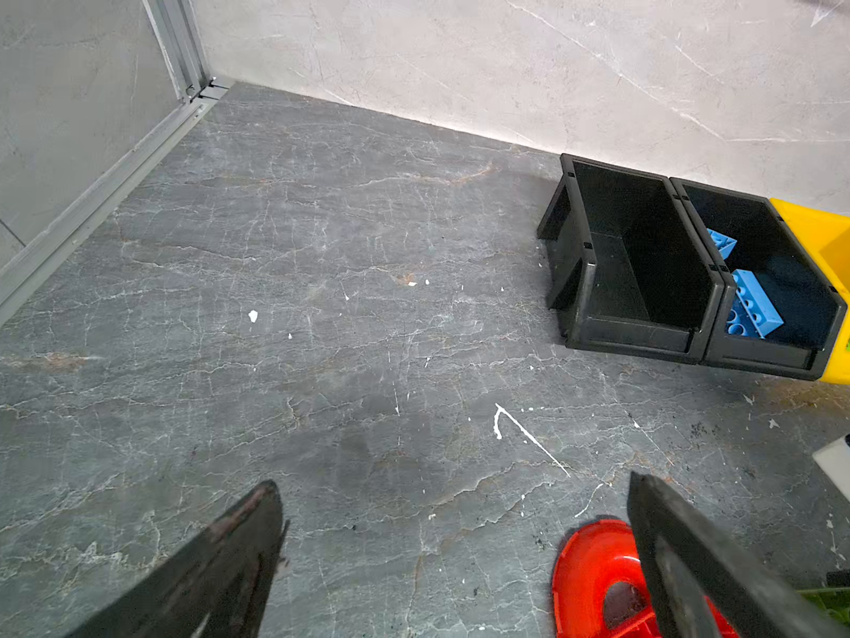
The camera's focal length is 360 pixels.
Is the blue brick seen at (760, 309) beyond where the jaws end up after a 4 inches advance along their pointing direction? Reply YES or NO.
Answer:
YES.
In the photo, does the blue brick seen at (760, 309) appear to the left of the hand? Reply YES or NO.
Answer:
NO.
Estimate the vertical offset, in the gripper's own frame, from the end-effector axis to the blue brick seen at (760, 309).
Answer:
Down 3.0 inches.
